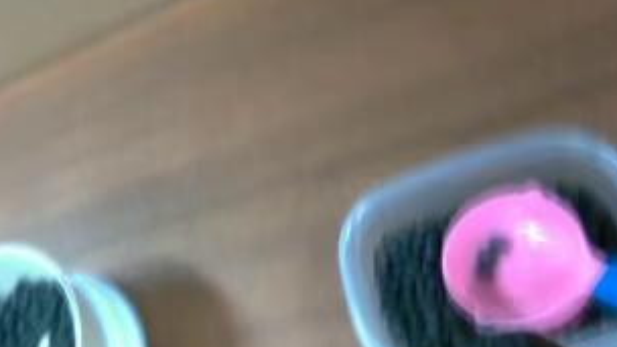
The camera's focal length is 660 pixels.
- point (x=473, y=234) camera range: 41.1 cm
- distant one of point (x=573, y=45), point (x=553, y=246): Point (x=573, y=45)
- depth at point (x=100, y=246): 55.0 cm
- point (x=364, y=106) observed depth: 51.8 cm
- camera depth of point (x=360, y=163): 50.1 cm
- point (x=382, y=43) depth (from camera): 53.3 cm
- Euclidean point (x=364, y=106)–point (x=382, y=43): 5.6 cm
